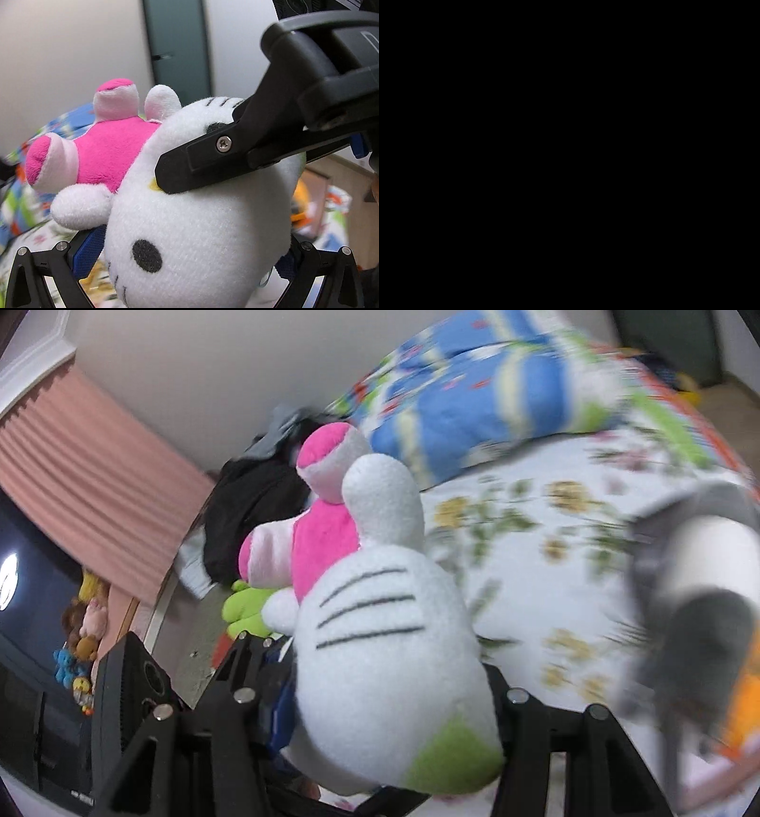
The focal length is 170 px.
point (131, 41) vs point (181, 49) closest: Point (131, 41).
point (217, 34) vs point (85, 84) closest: Point (85, 84).
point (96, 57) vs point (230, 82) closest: Point (96, 57).
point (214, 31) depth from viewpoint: 1.55m.
